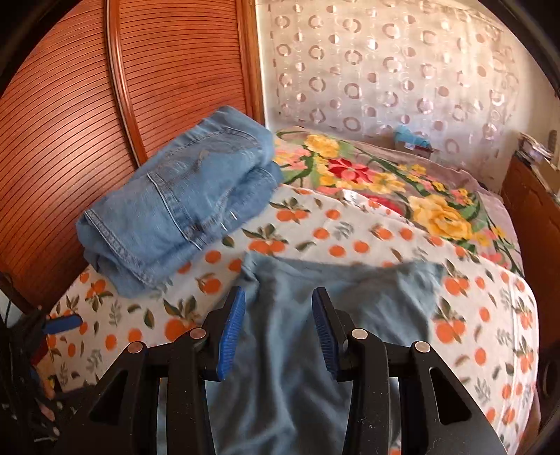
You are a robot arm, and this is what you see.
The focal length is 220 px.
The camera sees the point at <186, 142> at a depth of 28 centimetres.
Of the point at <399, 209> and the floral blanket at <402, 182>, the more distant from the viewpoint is the floral blanket at <402, 182>.
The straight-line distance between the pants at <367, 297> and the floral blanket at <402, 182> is 86 centimetres.
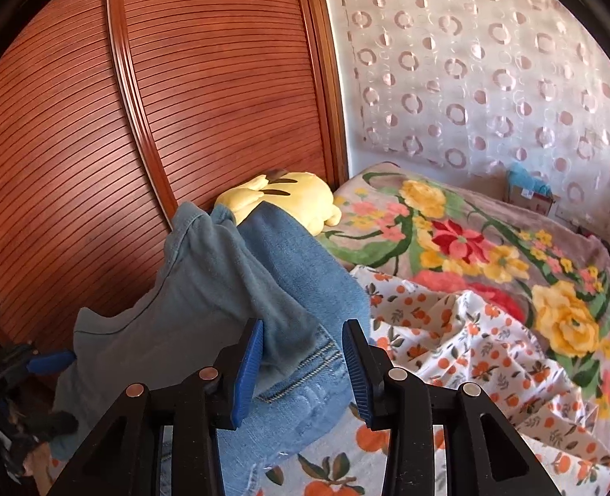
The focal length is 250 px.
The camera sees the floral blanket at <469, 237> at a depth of 72 centimetres.
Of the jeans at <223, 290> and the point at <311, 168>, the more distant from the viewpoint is the point at <311, 168>.
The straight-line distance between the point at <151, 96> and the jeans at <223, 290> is 63 centimetres.
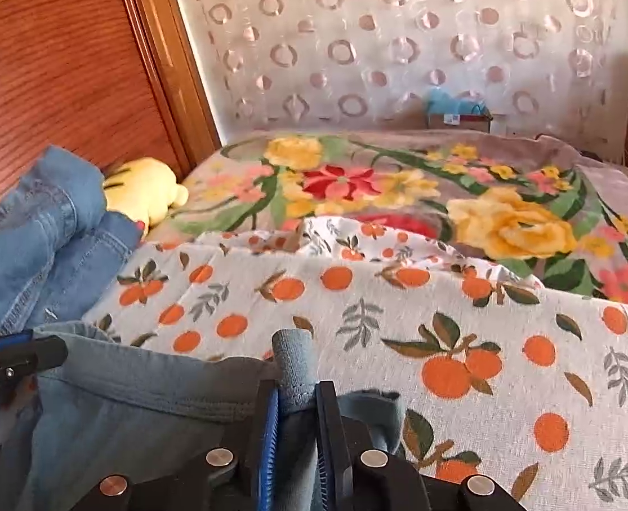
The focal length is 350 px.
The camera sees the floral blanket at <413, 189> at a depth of 84 centimetres.
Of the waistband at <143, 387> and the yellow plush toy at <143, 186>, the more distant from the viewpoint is the yellow plush toy.
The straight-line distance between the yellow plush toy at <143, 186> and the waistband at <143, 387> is 72 centimetres.
